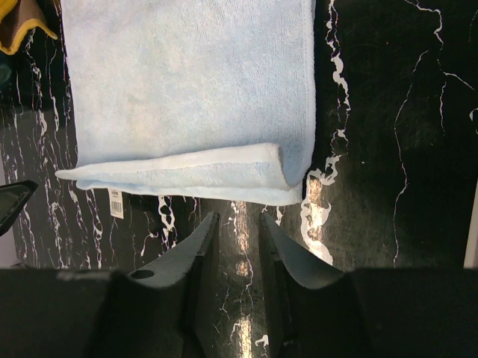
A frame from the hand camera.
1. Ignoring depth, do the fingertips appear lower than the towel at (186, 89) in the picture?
yes
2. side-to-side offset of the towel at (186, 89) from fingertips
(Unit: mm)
49 left
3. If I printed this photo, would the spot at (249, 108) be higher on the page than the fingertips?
yes
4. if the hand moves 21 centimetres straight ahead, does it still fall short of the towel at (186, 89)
no
